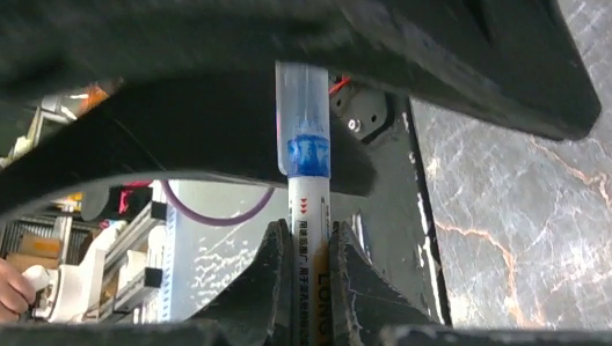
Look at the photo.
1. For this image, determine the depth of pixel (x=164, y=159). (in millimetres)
The depth is 142 millimetres.
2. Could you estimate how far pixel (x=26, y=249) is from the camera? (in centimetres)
It's roughly 325.4 centimetres from the lens.
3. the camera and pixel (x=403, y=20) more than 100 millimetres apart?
No.
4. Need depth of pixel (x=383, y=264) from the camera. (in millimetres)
Close to 367 millimetres.
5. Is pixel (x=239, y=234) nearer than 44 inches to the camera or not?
Yes.
